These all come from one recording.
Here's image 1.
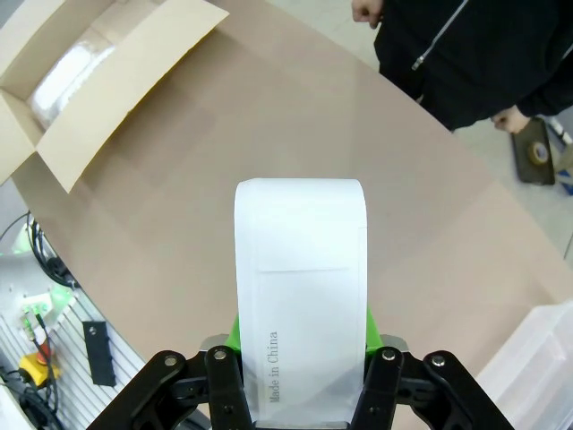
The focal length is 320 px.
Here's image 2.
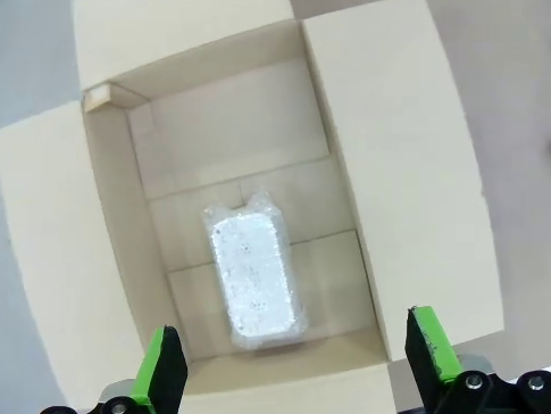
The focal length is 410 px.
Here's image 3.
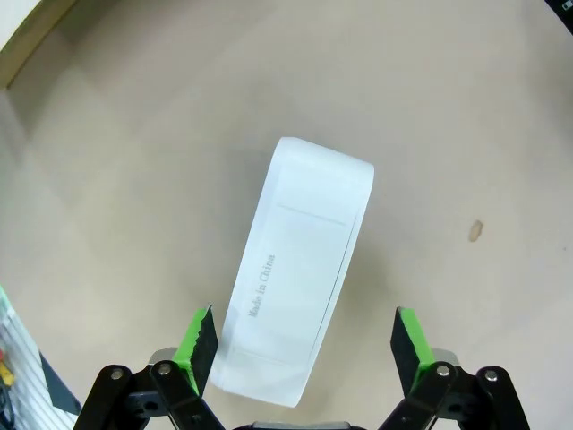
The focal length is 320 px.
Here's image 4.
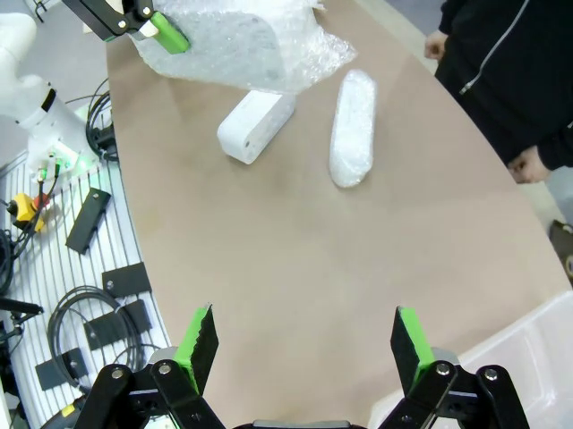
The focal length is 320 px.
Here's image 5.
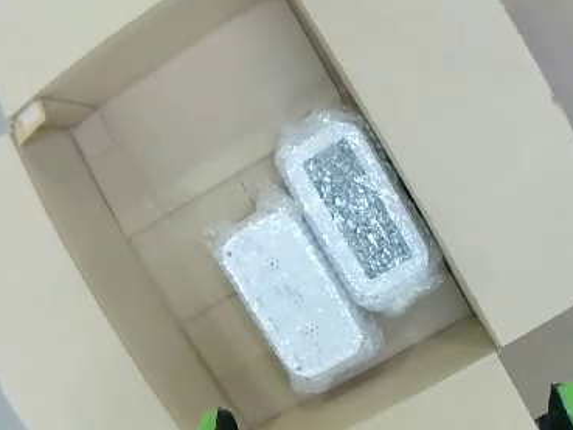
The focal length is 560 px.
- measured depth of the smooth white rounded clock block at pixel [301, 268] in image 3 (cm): 14
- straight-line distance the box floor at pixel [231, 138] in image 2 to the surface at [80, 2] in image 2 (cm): 25
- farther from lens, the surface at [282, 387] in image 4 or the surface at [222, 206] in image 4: surface at [222, 206] in image 4
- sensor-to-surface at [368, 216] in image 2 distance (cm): 37
